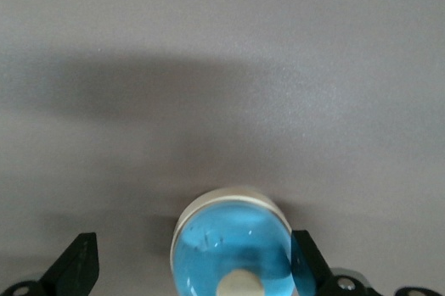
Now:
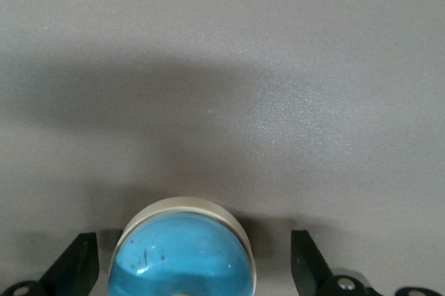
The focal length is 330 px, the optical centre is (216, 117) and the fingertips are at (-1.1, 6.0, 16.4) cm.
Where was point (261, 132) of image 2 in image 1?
[268, 123]
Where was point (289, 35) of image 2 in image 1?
[289, 31]
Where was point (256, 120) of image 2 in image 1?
[263, 112]
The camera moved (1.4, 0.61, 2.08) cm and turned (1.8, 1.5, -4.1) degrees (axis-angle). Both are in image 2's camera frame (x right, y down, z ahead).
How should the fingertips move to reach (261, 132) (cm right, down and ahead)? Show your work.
Same point in image 1: (268, 123)
Lens distortion: small
With the camera's turn undone = (268, 123) rotated by (-1.8, -1.5, 4.1) degrees = (258, 137)
Shift in y = 137 - 132 = 5 px, too small to triangulate
Depth ~ 14.9 cm
Right of the camera = (x - centre x) * depth / focal length = (261 - 216) * 14.9 / 330 = 2.0 cm
Down from the camera = (y - centre y) * depth / focal length = (132 - 117) * 14.9 / 330 = 0.7 cm
From the fingertips = (right, down, depth) - fingertips = (2.0, 0.7, 14.9) - (-1.1, 6.0, 16.4) = (3.1, -5.3, -1.5) cm
Between the fingers? no
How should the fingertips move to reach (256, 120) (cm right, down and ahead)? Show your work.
Same point in image 1: (263, 112)
Lens distortion: small
With the camera's turn undone = (263, 112) rotated by (-1.8, -1.5, 4.1) degrees = (254, 125)
Shift in y = 125 - 120 = 5 px, too small to triangulate
Depth ~ 14.8 cm
Right of the camera = (x - centre x) * depth / focal length = (256 - 216) * 14.8 / 330 = 1.8 cm
Down from the camera = (y - centre y) * depth / focal length = (120 - 117) * 14.8 / 330 = 0.1 cm
From the fingertips = (right, down, depth) - fingertips = (1.8, 0.1, 14.8) - (-1.1, 6.0, 16.4) = (2.9, -5.9, -1.6) cm
Between the fingers? no
